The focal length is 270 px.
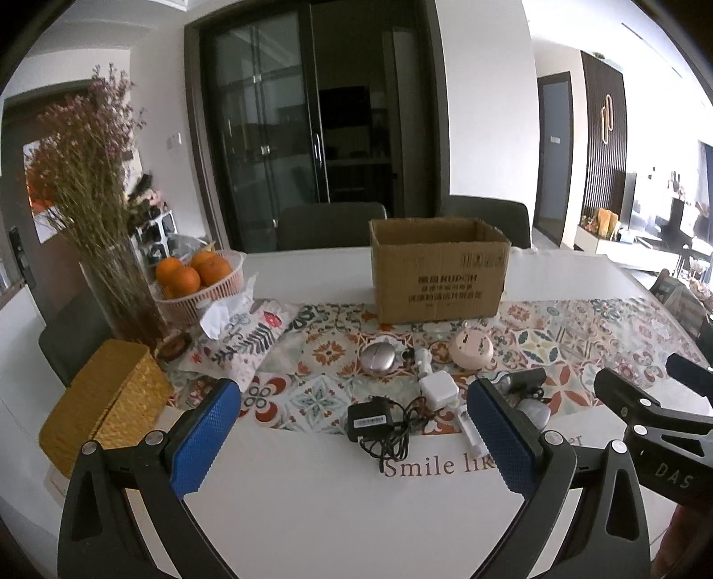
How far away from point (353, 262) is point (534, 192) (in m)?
1.417

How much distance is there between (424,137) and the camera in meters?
1.440

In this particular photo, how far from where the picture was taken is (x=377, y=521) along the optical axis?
0.715 feet

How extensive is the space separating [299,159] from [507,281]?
1.420 meters

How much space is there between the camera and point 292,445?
0.304 metres

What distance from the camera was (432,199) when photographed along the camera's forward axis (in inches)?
63.98

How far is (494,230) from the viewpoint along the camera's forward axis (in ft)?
1.484

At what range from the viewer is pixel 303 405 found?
0.357 meters

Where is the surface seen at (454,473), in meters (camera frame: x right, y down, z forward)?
(0.115, 0.194, 0.253)

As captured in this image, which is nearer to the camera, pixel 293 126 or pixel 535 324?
pixel 535 324

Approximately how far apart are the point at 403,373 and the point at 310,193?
1498 mm

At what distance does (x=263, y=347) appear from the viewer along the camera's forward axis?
0.417 meters

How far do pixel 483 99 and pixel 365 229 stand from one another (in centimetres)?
116.4

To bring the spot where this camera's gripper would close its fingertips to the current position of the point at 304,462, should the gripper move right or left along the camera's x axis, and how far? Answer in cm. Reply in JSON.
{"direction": "left", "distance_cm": 5.8}

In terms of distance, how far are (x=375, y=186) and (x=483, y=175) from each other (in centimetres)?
70.7

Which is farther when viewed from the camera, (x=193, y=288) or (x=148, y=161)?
(x=148, y=161)

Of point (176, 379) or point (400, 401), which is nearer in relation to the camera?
point (400, 401)

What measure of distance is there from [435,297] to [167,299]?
555 mm

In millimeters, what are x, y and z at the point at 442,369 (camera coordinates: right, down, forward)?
(135, 99, 391)

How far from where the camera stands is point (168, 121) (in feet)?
4.023

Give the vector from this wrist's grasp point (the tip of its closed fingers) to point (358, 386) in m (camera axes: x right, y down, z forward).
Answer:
(0.008, 0.084, 0.248)

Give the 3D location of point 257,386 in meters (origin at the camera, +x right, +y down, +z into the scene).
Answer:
(-0.146, 0.127, 0.389)

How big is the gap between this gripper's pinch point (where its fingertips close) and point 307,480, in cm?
22.1

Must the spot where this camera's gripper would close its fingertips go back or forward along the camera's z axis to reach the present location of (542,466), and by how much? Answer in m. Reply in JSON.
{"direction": "back", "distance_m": 0.077}

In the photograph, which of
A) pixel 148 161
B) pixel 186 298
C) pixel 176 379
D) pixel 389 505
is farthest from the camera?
pixel 148 161

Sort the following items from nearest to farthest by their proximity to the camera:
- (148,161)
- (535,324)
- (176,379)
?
(176,379) → (535,324) → (148,161)

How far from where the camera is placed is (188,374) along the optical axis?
411mm
